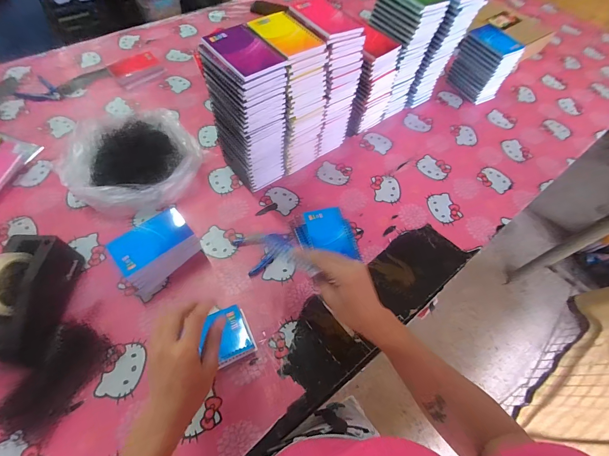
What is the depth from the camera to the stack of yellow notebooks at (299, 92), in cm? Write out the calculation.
Edge pixels: (277, 12), (315, 159)
True size across the line of sight ~ 32.9 cm
Apparent size = sqrt((315 - 277)**2 + (159 - 12)**2) = 152 px
Focal length ~ 300 px
Depth = focal length * true size / apparent size = 300 * 32.9 / 152 = 64.9 cm
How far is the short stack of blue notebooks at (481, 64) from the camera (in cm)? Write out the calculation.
Edge pixels: (503, 32), (460, 95)
True size across the line of sight ~ 22.2 cm
Apparent size = sqrt((503 - 460)**2 + (95 - 32)**2) = 76 px
Depth = focal length * true size / apparent size = 300 * 22.2 / 76 = 87.6 cm
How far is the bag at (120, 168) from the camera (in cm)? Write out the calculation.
Edge pixels: (57, 162), (201, 162)
True size across the line of sight ~ 32.0 cm
Apparent size = 201 - 57 = 144 px
Depth = focal length * true size / apparent size = 300 * 32.0 / 144 = 66.7 cm
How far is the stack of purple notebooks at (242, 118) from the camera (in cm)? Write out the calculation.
Edge pixels: (233, 26), (270, 184)
True size across the line of sight ~ 33.0 cm
Apparent size = sqrt((270 - 233)**2 + (184 - 26)**2) = 162 px
Depth = focal length * true size / apparent size = 300 * 33.0 / 162 = 61.1 cm
